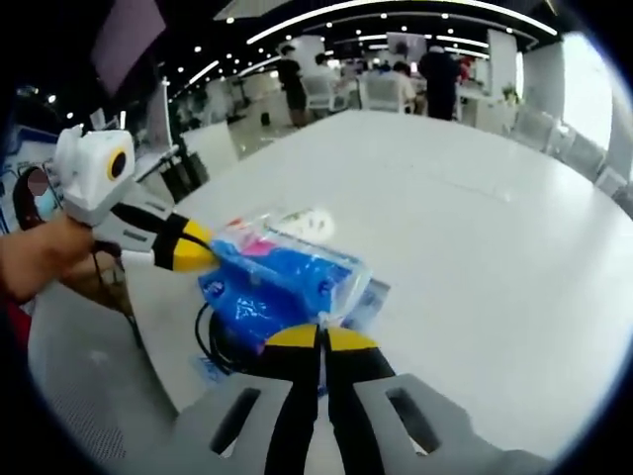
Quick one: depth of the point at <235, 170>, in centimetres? Roughly 58.7 cm
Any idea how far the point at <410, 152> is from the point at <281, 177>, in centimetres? Roughly 34.2 cm
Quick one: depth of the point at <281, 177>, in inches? Roughly 19.1 in
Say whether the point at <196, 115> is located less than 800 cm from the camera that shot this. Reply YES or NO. YES
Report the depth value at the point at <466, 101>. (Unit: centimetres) Roughly 187.5 cm
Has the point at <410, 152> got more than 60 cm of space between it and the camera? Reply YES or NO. NO
